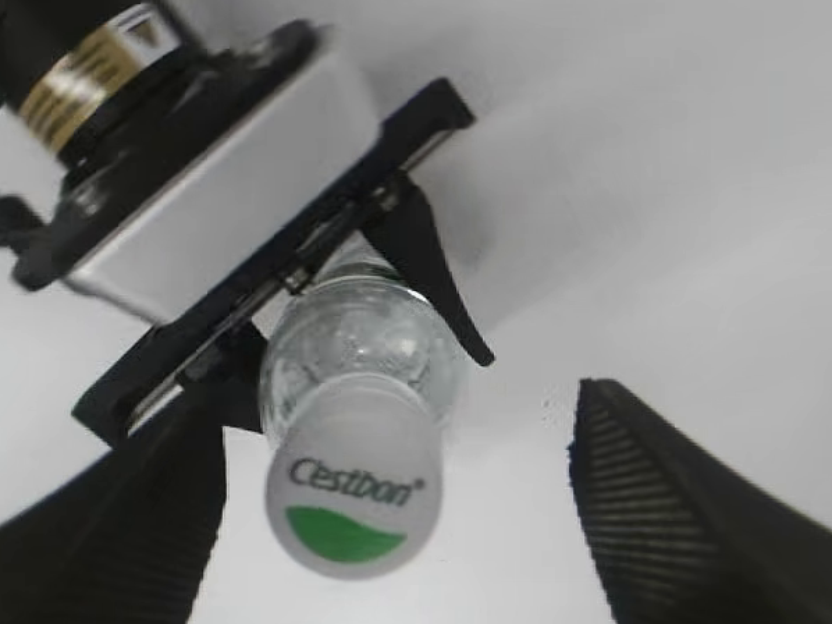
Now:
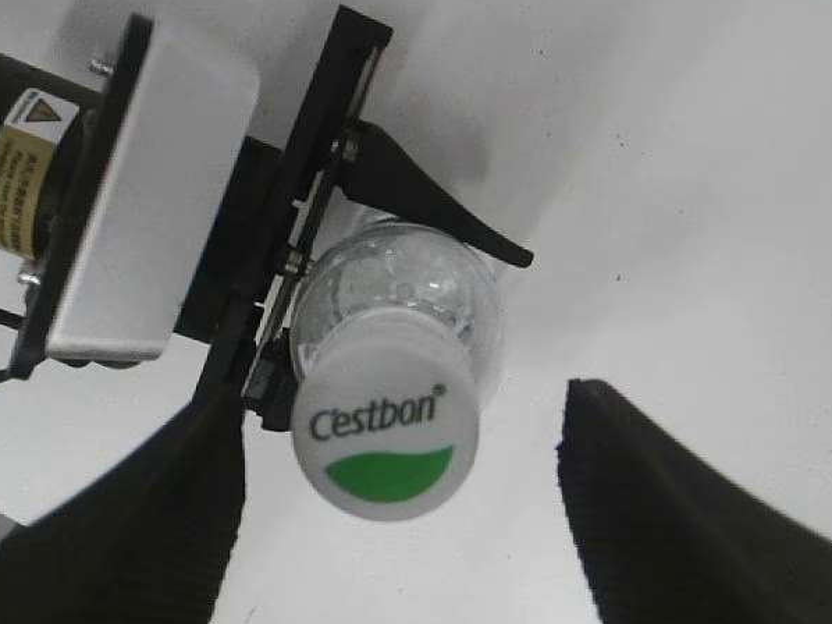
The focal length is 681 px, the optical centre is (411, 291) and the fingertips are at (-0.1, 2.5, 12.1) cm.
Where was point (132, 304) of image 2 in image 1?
[168, 271]
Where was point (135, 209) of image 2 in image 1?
[215, 195]
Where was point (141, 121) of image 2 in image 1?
[263, 127]
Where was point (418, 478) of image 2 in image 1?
[368, 549]
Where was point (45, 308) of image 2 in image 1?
[86, 237]
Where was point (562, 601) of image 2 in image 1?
out of view
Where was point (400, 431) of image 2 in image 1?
[369, 504]
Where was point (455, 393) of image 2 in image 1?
[430, 490]
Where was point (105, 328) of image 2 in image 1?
[133, 280]
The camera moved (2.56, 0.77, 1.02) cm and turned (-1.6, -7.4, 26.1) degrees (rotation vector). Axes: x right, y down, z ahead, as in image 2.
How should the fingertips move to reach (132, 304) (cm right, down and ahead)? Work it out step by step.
In image 1: (168, 271)
Lens distortion: small
With the camera's turn undone = (168, 271) rotated by (1.6, 7.4, -26.1) degrees = (272, 339)
Shift in x = 272 - 132 = 140 px
Pixels from centre = 272 - 411 = -139 px
Depth = (focal length * move right - pixels from centre * move ahead) / shift = (681 * 2.56 - (-139) * 1.02) / 140 = (1743.36 - (-141.78)) / 140 = 1885.14 / 140 = 13.5 cm
Right of the camera = (x - centre x) * depth / focal length = (132 - 411) * 13.5 / 681 = -5.5 cm
Down from the camera = (y - centre y) * depth / focal length = (304 - 291) * 13.5 / 681 = 0.3 cm
From the fingertips = (right, down, depth) - fingertips = (-5.5, 0.3, 13.5) - (-0.1, 2.5, 12.1) = (-5.4, -2.2, 1.4) cm
Between the fingers? no
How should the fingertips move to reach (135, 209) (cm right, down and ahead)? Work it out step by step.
In image 1: (215, 195)
Lens distortion: small
With the camera's turn undone = (215, 195) rotated by (1.6, 7.4, -26.1) degrees = (279, 254)
Shift in x = 279 - 135 = 144 px
Pixels from centre = 279 - 411 = -132 px
Depth = (focal length * move right - pixels from centre * move ahead) / shift = (681 * 2.56 - (-132) * 1.02) / 144 = (1743.36 - (-134.64)) / 144 = 1878 / 144 = 13.0 cm
Right of the camera = (x - centre x) * depth / focal length = (135 - 411) * 13.0 / 681 = -5.3 cm
Down from the camera = (y - centre y) * depth / focal length = (209 - 291) * 13.0 / 681 = -1.6 cm
From the fingertips = (right, down, depth) - fingertips = (-5.3, -1.6, 13.0) - (-0.1, 2.5, 12.1) = (-5.2, -4.1, 0.9) cm
Between the fingers? no
